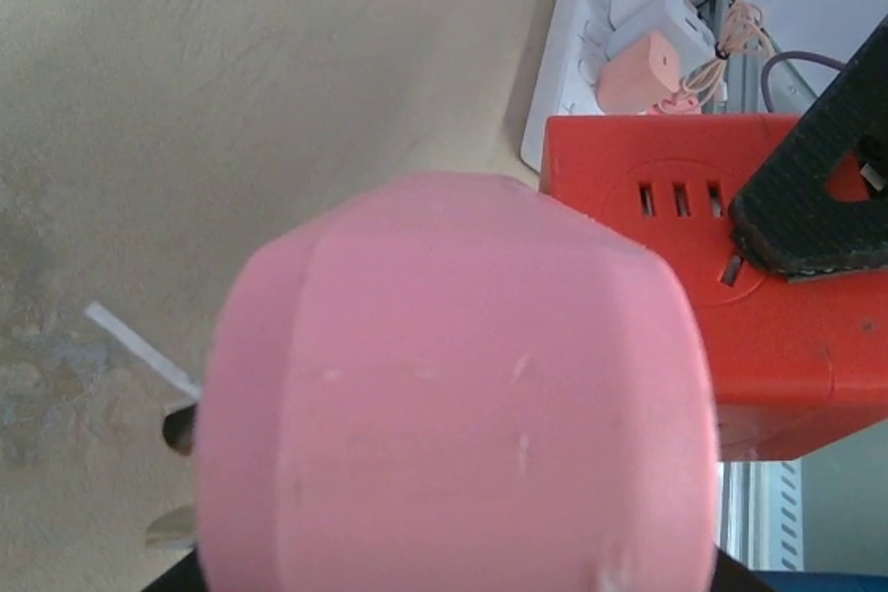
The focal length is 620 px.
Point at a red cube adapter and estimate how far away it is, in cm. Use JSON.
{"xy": [815, 360], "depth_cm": 9.9}
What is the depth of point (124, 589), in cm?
18.9
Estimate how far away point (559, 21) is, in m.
0.428
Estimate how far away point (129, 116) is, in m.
0.240
